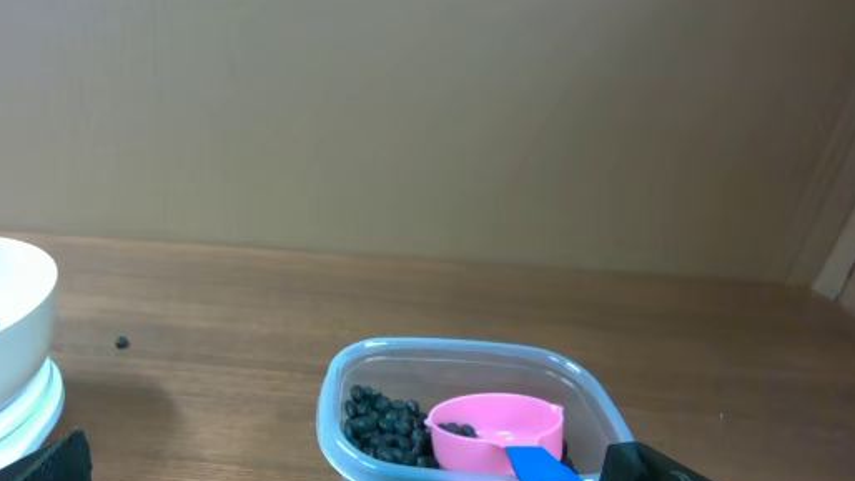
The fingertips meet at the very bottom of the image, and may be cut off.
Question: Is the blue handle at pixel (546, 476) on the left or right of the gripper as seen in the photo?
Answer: right

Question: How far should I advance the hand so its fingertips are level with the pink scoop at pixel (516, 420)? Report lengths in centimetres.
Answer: 18.8

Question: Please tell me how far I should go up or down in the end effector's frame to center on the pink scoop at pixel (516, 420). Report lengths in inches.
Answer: 5.8 down

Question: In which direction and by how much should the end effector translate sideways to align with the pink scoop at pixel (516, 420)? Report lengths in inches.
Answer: 3.8 to the right

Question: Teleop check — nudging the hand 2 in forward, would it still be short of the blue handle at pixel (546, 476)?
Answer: yes

